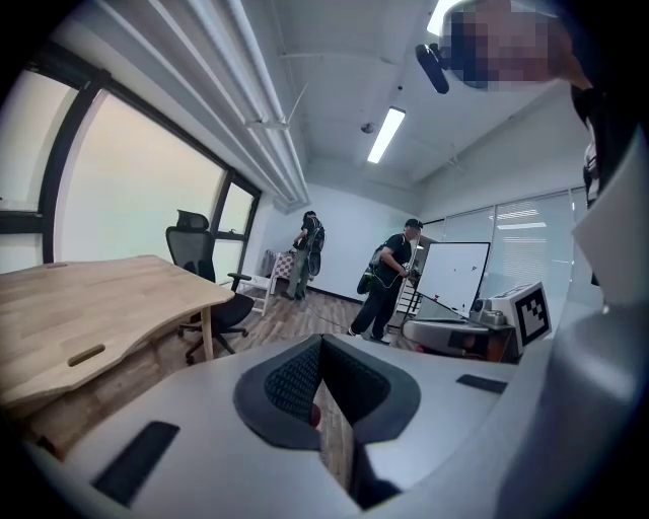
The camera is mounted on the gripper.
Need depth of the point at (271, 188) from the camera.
2.37 m.
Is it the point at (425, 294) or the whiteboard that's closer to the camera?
The whiteboard.
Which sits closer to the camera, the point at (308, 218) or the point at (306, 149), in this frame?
The point at (308, 218).
